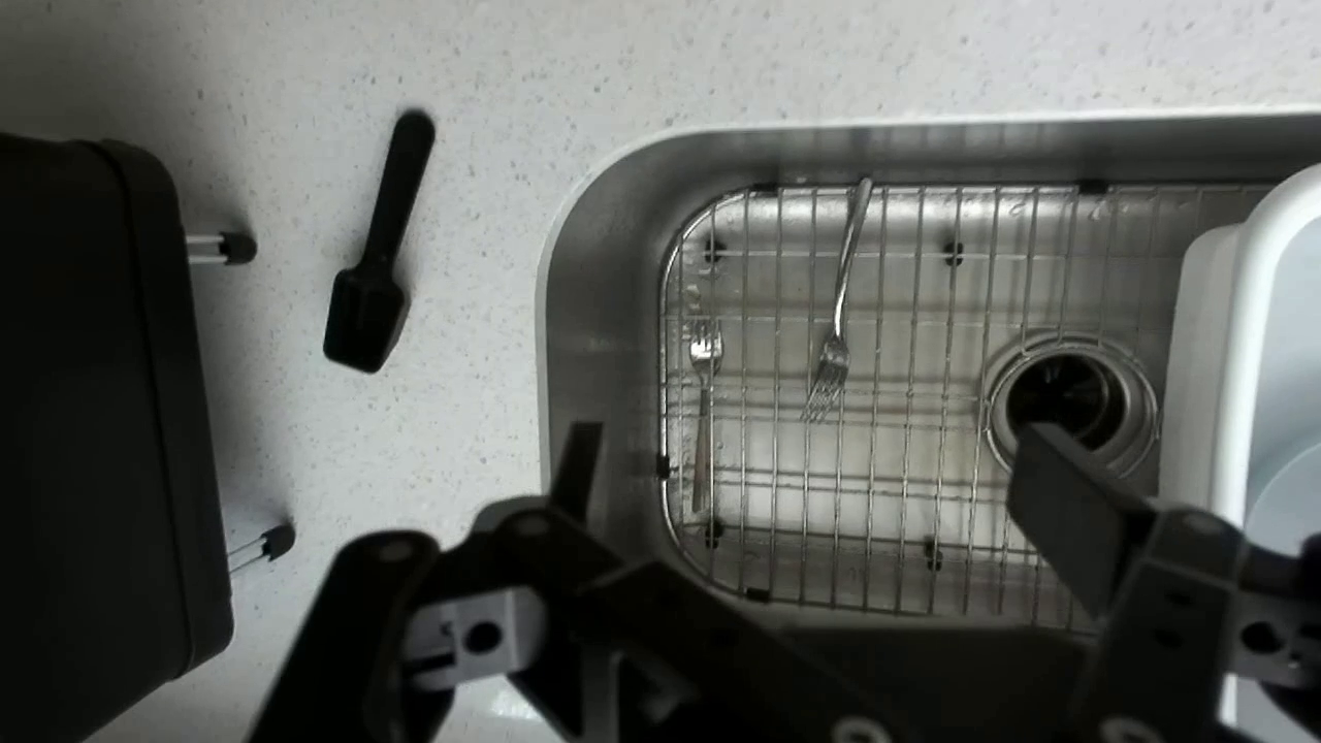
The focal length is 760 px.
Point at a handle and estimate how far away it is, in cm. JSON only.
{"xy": [415, 132], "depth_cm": 42.3}
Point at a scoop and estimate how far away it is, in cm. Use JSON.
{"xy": [368, 300], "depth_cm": 42.8}
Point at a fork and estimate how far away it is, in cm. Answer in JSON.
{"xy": [832, 367], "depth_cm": 60.8}
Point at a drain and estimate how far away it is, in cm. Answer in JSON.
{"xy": [1075, 385], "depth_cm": 60.8}
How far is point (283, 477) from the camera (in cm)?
49.5
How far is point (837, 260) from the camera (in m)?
0.602
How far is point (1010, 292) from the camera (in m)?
0.583
